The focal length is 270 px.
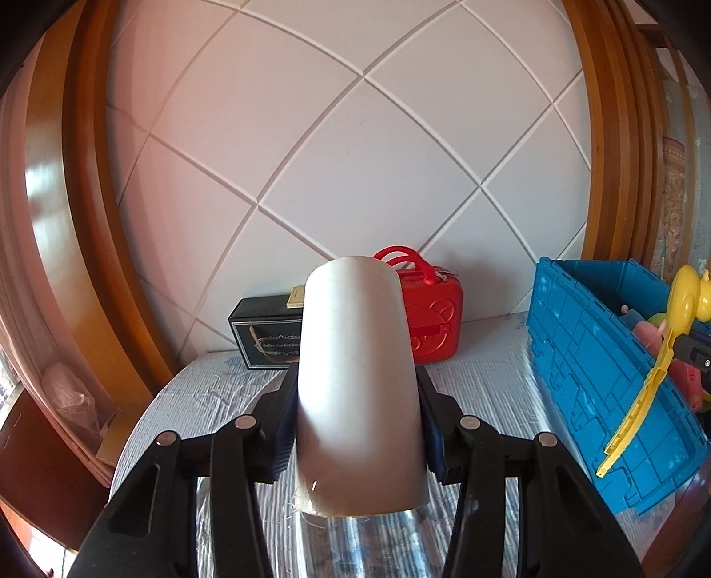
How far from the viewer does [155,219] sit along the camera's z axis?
0.637 metres

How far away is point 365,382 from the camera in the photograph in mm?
81

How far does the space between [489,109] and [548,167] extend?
0.890 ft

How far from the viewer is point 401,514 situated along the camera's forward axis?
36.7 centimetres

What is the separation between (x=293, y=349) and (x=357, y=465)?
2.145 feet

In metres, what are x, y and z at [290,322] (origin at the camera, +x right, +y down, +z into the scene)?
(-0.157, 0.054, 0.657)

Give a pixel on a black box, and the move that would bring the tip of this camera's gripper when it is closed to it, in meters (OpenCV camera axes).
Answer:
(261, 338), offset (-0.244, 0.064, 0.554)

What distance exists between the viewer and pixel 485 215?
0.693 metres

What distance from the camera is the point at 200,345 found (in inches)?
33.41

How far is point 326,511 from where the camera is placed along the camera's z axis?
0.063 metres

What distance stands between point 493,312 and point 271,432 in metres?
0.931

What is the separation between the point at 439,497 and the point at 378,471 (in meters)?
0.466

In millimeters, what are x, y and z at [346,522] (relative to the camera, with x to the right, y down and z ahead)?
(-14, 390, 363)

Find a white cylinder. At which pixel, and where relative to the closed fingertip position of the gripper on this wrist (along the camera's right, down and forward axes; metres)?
(357, 382), offset (0.001, -0.010, -0.050)

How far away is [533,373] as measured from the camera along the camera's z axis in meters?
0.604

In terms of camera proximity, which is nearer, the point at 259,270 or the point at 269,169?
the point at 269,169

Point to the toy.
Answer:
[684, 307]

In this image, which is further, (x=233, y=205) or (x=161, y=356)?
(x=161, y=356)

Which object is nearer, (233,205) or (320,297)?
(320,297)

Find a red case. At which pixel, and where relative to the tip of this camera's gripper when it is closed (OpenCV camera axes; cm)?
(438, 320), offset (20.0, 1.3, 49.2)

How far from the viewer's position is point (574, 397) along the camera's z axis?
15.19 inches
